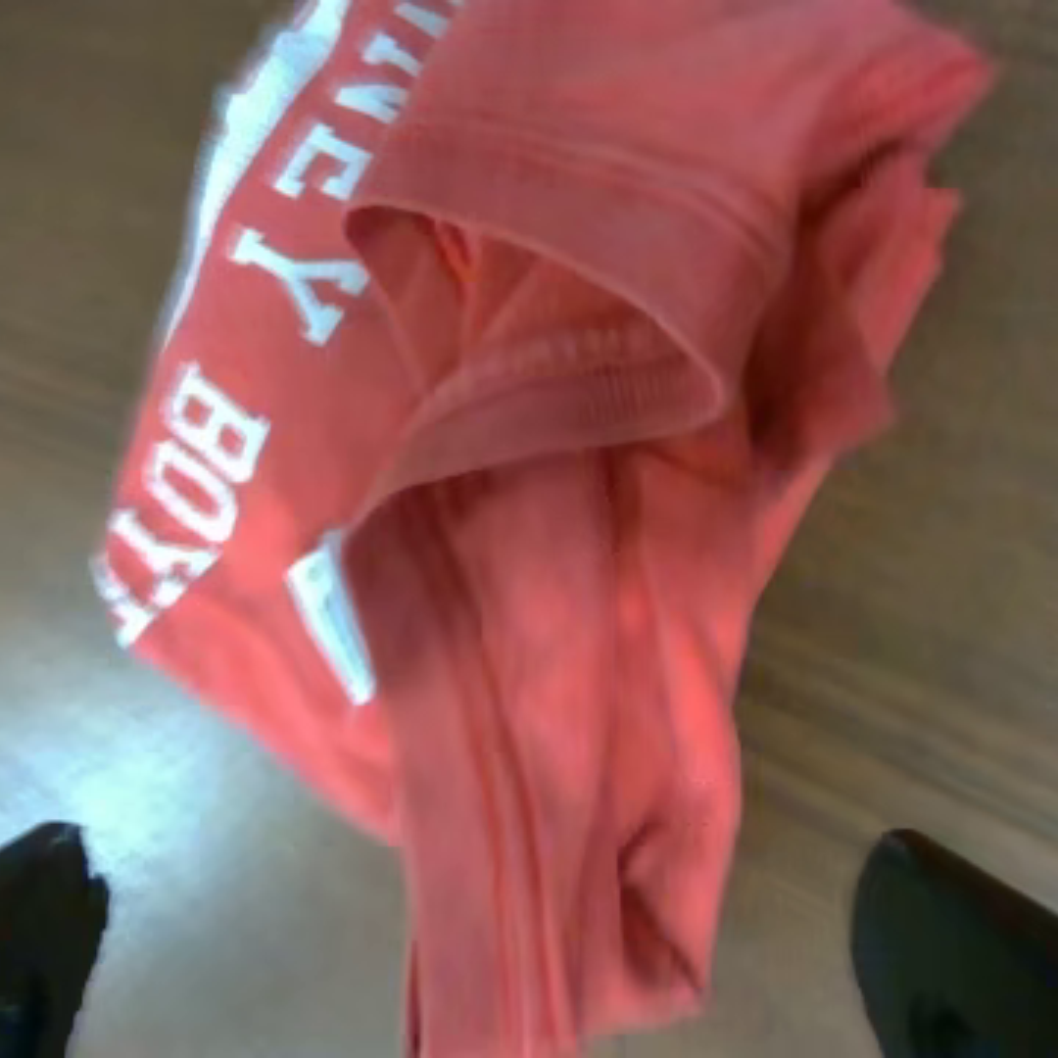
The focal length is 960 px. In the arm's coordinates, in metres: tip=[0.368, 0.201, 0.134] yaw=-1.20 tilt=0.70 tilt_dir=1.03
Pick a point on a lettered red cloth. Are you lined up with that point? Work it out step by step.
Lettered red cloth: pixel (571, 221)
Where the gripper would land if lowered vertically: (710, 762)
Gap right in the picture ≈ -0.012 m
Gap up in the picture ≈ 0.093 m
Picture right, in the arm's axes = (cos(yaw), sin(yaw)) = (cos(-1.20), sin(-1.20)) = (0.362, -0.932)
Picture up, in the arm's axes = (-sin(yaw), cos(yaw)) = (0.932, 0.362)
Move = gap right * picture right + gap up * picture up = -0.012 * (0.362, -0.932) + 0.093 * (0.932, 0.362) = (0.082, 0.045) m
New position = tip + move = (0.368, 0.201) + (0.082, 0.045) = (0.450, 0.246) m
Length of the move = sqrt(0.082^2 + 0.045^2) = 0.094 m
Lined up (within 0.02 m)? 0.094 >= 0.02, so no
